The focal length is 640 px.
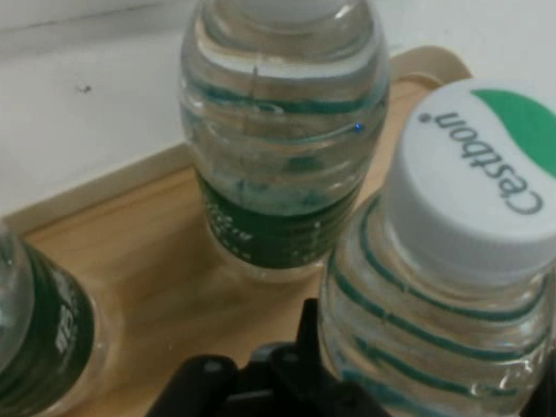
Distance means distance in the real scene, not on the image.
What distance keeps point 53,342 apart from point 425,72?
214mm

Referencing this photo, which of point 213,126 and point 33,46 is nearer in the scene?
point 213,126

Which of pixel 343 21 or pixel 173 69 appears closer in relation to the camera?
pixel 343 21

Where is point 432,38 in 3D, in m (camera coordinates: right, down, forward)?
(0.078, -0.086, 0.326)

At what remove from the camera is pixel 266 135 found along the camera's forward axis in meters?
0.154

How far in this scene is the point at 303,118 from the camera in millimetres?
150

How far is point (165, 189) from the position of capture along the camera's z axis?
0.298 m

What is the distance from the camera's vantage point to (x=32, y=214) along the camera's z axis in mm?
281

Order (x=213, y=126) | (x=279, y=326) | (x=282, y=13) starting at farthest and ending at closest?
(x=279, y=326)
(x=213, y=126)
(x=282, y=13)

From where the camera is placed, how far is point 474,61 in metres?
0.323

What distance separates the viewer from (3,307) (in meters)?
0.167

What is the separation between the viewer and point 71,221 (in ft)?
0.955

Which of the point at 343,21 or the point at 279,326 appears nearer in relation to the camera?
the point at 343,21

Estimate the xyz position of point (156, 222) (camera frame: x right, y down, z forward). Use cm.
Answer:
(-5.5, 0.7, 29.3)

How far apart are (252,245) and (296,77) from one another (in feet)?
0.296

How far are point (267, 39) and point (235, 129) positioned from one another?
0.027 meters

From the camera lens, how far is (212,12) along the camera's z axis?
0.136 metres

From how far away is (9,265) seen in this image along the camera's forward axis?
0.564 ft

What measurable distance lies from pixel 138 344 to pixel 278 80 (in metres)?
0.170

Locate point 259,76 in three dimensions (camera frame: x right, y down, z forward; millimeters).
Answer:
(-4, -29, 141)

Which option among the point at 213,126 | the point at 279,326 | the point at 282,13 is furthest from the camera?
the point at 279,326

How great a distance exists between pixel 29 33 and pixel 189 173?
10.7 cm

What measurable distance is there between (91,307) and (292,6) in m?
0.157
